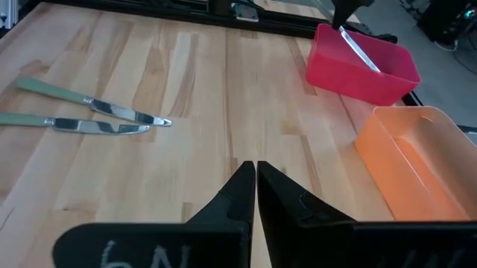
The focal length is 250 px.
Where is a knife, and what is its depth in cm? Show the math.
Pixel: (28, 84)
Opposite edges: (17, 80), (167, 126)
Size in the image = √((167 - 17)² + (126 - 80)²) = 157 px
True size ≈ 22.3 cm
Distance from the camera = focal length × true size / size in the image = 250 × 22.3 / 157 = 35.5 cm
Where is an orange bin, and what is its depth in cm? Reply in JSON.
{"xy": [418, 152], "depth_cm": 38.8}
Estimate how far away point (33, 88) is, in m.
0.34
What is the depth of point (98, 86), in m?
0.36
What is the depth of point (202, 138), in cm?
33.8
